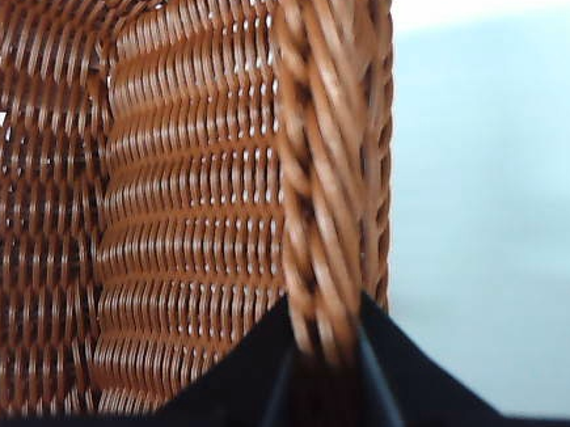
Operator: I need the actual distance from the point at 438,28 to the point at 9,105, not the on-screen one.
Robot: 0.245 m.
Operator: The point at 173,105: less than 0.5 m from camera? True or false?
Robot: True.
Operator: Q: distance between the point at 425,245 and the point at 81,30?
Robot: 0.193 m.
Operator: How far into the scene is the point at 114,167, counting from the camera?
Robot: 0.253 m.
